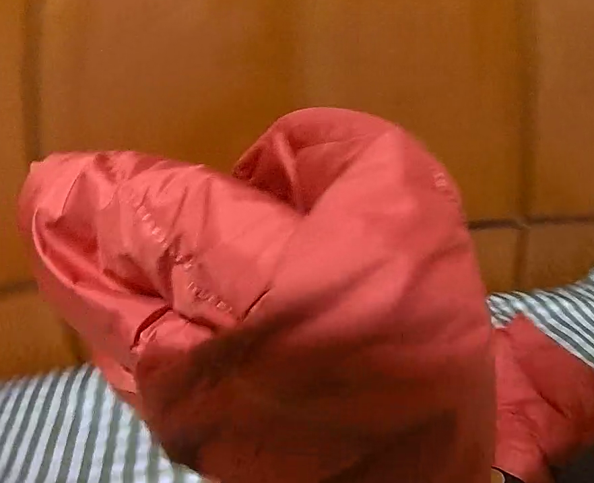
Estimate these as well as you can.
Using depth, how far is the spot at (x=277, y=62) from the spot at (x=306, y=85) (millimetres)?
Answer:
50 millimetres.
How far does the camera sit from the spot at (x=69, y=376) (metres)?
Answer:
0.540 metres.
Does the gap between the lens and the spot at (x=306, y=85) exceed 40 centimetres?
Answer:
Yes.
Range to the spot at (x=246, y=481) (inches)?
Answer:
2.3 inches.
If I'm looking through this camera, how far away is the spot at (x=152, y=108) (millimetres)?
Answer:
507 millimetres.
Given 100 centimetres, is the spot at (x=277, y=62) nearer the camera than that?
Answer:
Yes.
